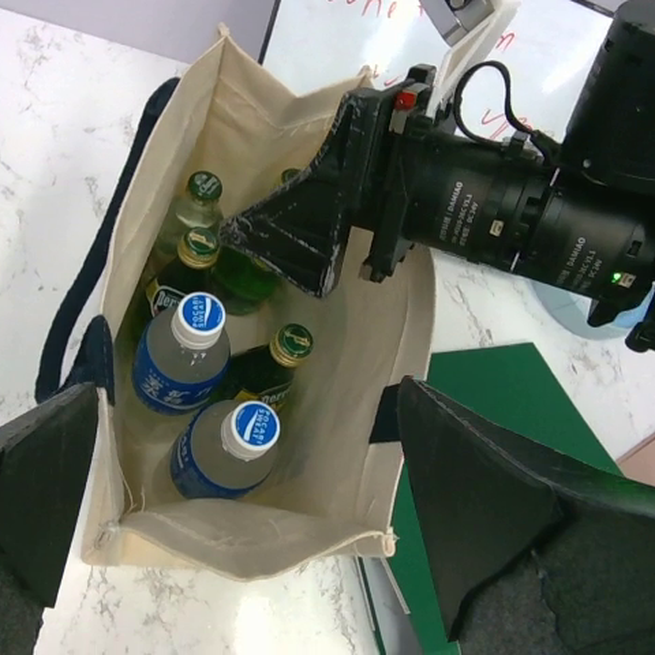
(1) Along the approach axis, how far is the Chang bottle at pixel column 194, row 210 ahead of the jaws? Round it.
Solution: Looks like 26 cm.
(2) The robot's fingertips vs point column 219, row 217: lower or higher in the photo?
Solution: In the photo, the robot's fingertips appear lower than point column 219, row 217.
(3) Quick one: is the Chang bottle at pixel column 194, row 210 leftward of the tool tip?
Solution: Yep.
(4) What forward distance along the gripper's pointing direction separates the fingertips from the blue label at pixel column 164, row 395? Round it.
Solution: 12 cm ahead.
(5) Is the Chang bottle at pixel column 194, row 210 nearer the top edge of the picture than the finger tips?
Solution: Yep.
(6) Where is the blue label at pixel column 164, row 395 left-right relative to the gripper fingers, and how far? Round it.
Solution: It comes to 6 cm left.
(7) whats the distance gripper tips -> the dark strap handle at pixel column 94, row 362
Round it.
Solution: Distance is 13 cm.
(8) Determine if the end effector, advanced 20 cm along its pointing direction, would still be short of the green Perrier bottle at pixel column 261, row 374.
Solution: Nope.
